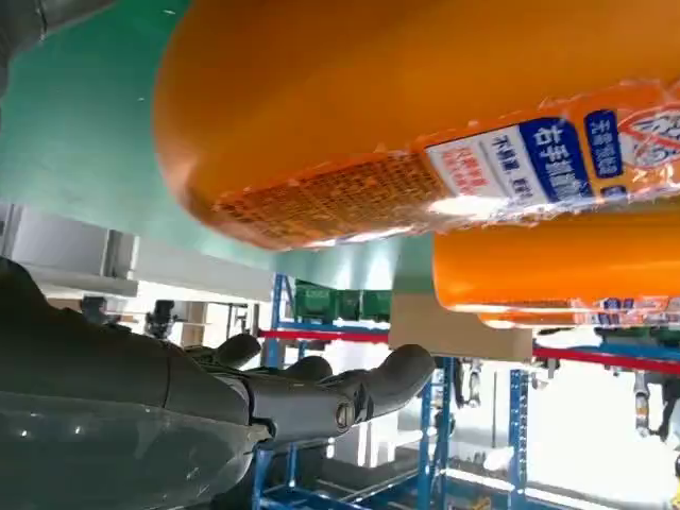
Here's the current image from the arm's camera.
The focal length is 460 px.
(1) Which is nearer to us in this shot, the spot at <478, 298> or the spot at <496, 349>?
a. the spot at <496, 349>
b. the spot at <478, 298>
Solution: b
(2) please estimate depth for the spot at <478, 299>
a. 12.1in
b. 20.9in
Solution: a
(3) Estimate the camera's range to the spot at <532, 245>.
a. 21.9in
b. 44.0in
c. 10.9in
Solution: c
